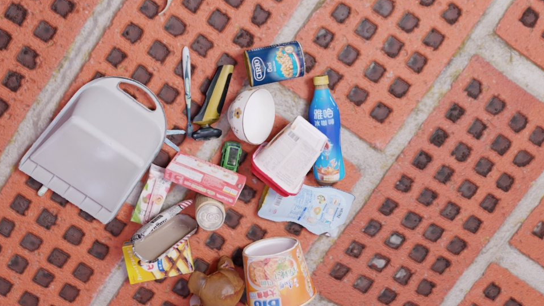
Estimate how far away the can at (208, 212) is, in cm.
106.3
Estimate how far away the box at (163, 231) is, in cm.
104.7
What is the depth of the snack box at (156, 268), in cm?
112.0
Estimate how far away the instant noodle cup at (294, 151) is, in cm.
103.6
